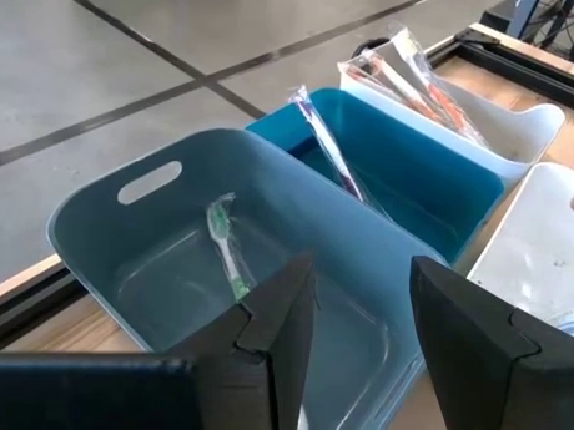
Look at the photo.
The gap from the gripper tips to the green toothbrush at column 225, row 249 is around 204 mm.
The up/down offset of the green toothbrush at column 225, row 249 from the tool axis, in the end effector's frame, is 74 mm down.
